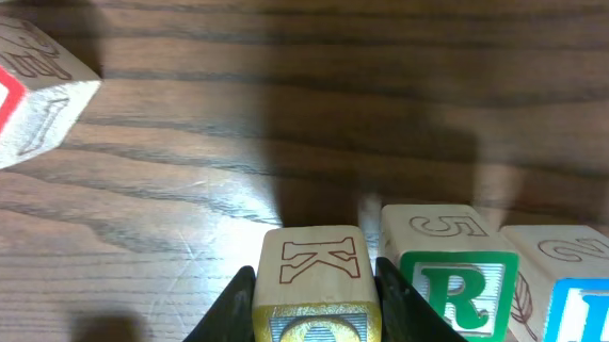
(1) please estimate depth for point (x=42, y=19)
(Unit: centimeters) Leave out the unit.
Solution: 11
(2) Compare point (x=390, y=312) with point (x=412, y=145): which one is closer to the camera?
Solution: point (x=390, y=312)
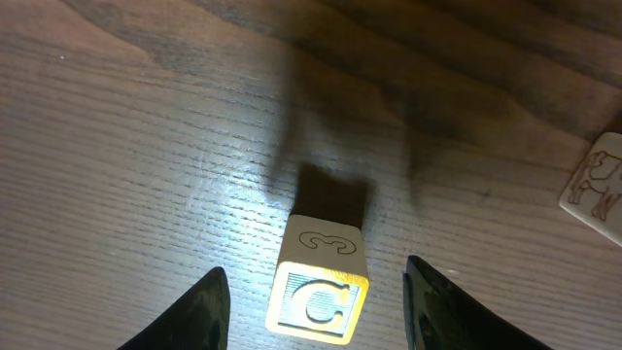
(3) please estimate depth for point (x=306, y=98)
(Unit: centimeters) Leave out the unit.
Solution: 11
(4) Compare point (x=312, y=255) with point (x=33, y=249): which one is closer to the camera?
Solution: point (x=312, y=255)
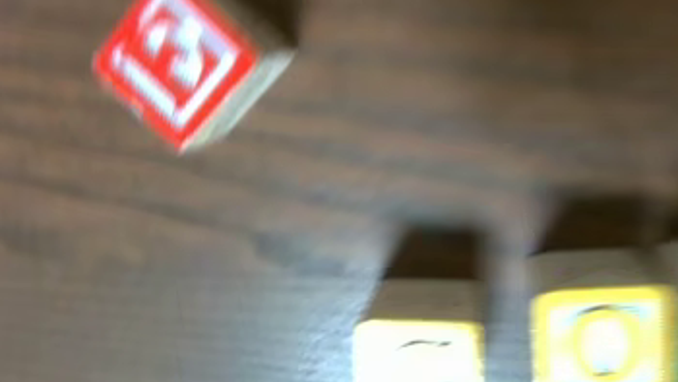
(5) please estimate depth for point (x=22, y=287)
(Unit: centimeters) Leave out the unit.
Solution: 21
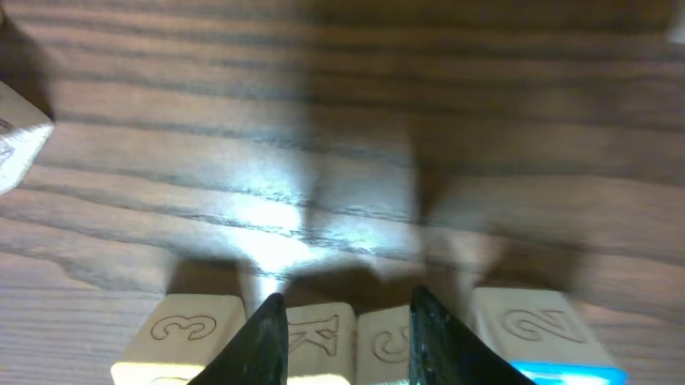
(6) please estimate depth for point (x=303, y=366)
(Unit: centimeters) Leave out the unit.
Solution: 10
